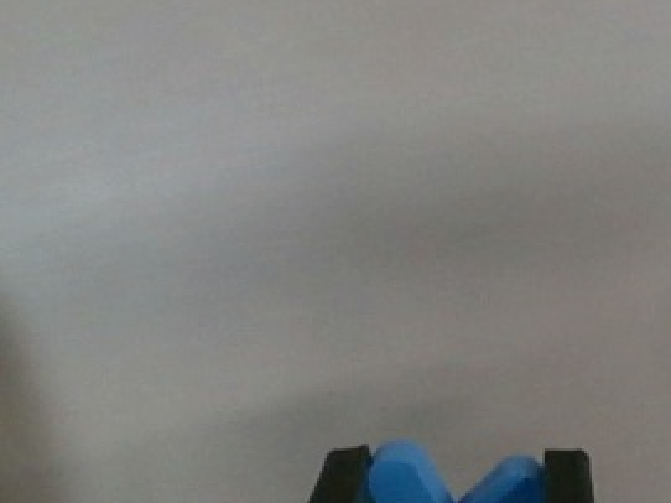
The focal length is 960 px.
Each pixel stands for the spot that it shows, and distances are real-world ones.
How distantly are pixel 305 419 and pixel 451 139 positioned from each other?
0.282 ft

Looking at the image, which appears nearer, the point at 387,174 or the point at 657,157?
the point at 657,157

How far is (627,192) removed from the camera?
22.6 centimetres

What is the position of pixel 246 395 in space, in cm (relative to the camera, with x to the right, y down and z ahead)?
(-2.3, 3.8, 27.4)

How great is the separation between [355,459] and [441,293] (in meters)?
0.092

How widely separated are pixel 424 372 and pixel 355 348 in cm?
2.0

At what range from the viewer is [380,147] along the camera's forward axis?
0.247 meters

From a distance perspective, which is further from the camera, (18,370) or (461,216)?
(18,370)

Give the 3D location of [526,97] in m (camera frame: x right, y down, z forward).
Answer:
(0.047, -0.038, 0.231)

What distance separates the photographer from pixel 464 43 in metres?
0.234

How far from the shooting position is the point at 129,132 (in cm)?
27.2

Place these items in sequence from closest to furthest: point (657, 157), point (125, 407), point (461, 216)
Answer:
point (657, 157) → point (461, 216) → point (125, 407)

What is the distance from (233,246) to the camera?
26.7cm

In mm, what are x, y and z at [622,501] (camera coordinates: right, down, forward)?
(73, 64, 241)

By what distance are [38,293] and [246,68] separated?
91 mm

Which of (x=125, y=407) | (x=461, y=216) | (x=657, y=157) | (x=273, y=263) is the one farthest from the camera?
(x=125, y=407)

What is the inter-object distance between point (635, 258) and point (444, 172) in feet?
0.172

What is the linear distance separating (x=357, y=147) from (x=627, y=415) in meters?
0.096

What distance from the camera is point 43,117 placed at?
0.281 m

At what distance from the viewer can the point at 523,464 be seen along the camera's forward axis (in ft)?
0.513

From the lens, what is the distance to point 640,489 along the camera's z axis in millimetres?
239

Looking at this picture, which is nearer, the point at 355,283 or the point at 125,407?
the point at 355,283

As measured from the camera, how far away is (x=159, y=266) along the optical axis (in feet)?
0.907
